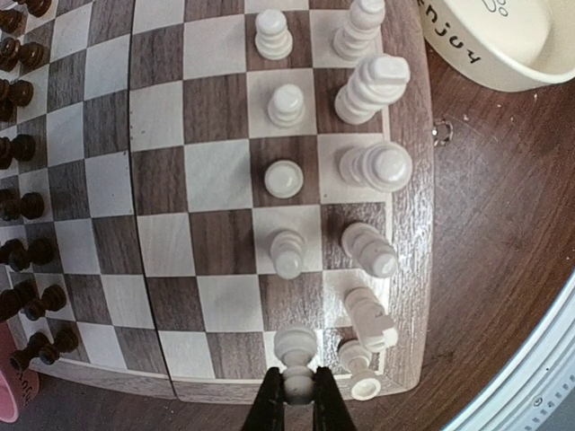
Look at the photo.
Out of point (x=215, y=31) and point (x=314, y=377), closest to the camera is point (x=314, y=377).
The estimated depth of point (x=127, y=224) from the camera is 13.3 centimeters.
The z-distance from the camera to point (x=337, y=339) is 14.4 centimeters.
